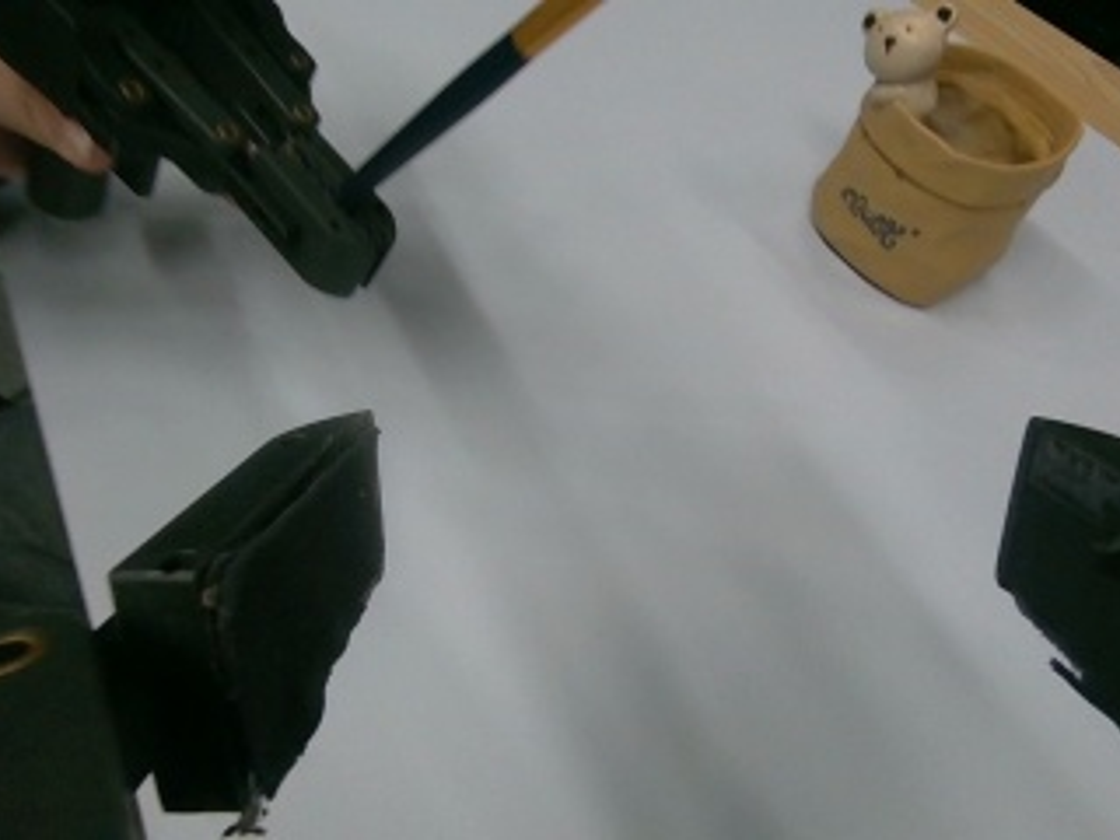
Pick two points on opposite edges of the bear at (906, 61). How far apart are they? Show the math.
True span ~ 2.5 cm
Endpoints: (867, 63), (941, 60)
Span in pixels = sqrt((941 - 867)**2 + (63 - 60)**2) = 74 px
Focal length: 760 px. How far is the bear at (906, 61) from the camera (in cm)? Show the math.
Distance from the camera = focal length * true span / span in pixels = 760 * 2.5 / 74 = 25.7 cm
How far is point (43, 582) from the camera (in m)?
0.29
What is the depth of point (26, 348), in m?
0.30
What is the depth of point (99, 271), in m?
0.32
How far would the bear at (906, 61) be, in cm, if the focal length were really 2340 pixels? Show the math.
Distance from the camera = focal length * true span / span in pixels = 2340 * 2.5 / 74 = 79.1 cm
